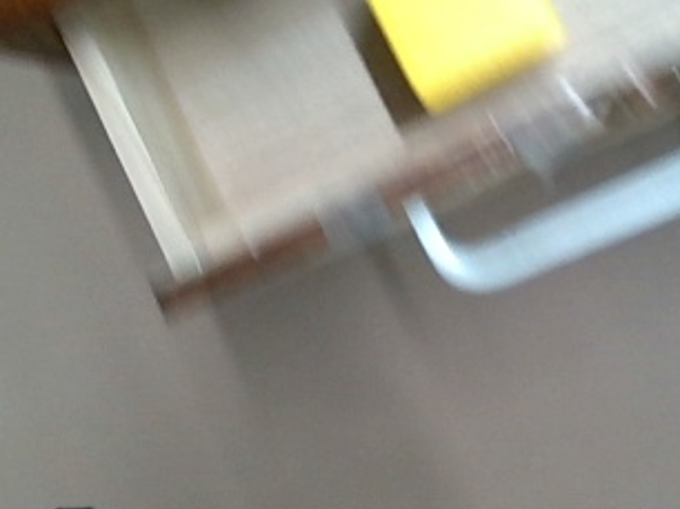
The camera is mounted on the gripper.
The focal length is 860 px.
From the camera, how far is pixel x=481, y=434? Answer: Roughly 45.1 cm.
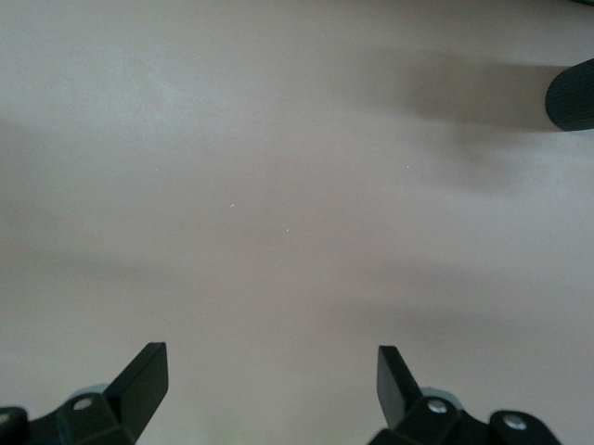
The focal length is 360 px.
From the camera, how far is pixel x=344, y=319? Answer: Roughly 60.3 cm.
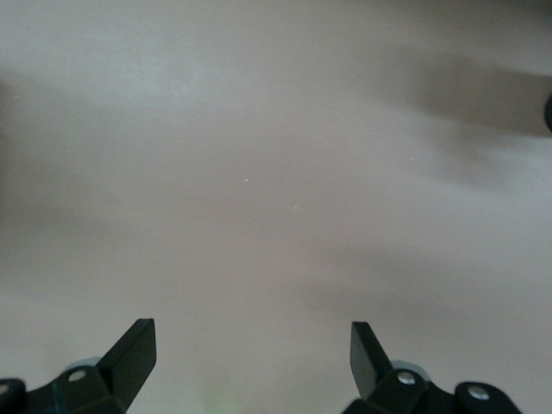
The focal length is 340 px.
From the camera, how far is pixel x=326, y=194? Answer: Roughly 57.8 cm.
